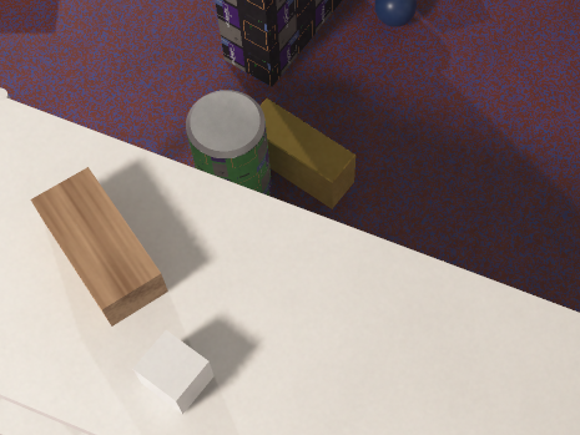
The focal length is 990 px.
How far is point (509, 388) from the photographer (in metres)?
0.601

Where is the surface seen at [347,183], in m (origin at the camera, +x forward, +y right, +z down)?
(0.917, 0.054, -0.031)

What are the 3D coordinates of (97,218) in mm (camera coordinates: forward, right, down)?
(626, -120, 1)

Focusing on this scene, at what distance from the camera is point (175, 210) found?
0.661 meters

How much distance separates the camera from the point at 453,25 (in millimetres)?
1010

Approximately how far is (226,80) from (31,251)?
15.20 inches

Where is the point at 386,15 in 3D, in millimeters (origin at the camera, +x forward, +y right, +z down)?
(983, 96, -202)

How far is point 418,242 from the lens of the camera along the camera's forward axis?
35.66 inches

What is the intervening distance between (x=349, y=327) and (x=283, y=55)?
41.4cm

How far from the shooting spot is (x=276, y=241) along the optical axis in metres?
0.649

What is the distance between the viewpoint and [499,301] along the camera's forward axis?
0.626 meters

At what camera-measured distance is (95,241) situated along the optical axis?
2.032 ft

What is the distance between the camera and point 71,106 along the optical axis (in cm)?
98.0

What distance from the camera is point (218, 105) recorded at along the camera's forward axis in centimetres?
83.2
